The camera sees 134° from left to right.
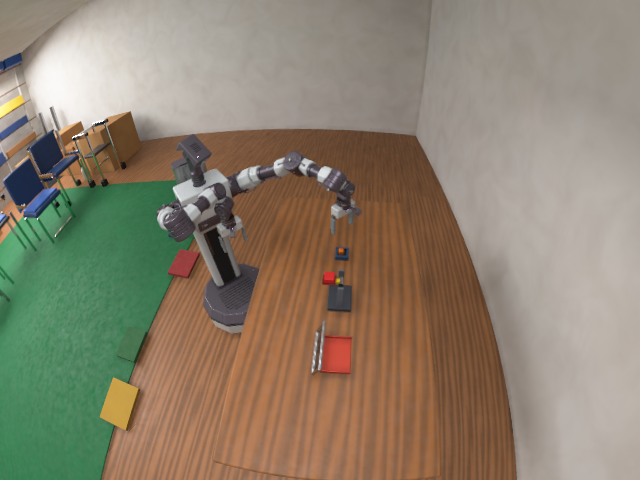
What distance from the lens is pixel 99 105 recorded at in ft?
13.903

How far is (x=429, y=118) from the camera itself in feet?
12.107

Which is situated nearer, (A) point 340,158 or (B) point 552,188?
(B) point 552,188

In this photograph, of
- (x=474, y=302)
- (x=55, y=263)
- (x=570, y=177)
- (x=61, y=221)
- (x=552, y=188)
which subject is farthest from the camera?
(x=61, y=221)

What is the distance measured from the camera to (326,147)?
13.346 ft

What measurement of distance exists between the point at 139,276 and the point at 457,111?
12.599ft

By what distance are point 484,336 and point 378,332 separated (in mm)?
1297

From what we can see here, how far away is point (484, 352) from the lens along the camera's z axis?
1699mm

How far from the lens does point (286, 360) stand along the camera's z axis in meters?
1.036

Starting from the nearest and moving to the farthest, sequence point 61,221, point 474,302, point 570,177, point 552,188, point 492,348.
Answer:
point 570,177
point 552,188
point 492,348
point 474,302
point 61,221

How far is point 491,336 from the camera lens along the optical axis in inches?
70.41

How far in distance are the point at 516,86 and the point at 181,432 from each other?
341.7 centimetres

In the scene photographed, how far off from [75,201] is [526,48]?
6.078m

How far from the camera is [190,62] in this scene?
12.420 ft

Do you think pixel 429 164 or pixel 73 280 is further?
pixel 429 164

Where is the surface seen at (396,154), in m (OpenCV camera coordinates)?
(1.169, -1.306, 3.921)

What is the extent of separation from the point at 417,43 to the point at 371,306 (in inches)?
167.36

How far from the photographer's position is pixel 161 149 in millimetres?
4416

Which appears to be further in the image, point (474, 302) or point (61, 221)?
point (61, 221)

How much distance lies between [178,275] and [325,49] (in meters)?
3.888

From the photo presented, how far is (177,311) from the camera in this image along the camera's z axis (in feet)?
6.580

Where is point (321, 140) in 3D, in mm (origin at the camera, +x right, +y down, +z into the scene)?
(25, -1629, 4269)

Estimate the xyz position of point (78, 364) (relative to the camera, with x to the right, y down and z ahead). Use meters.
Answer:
(-2.068, 1.066, 1.509)
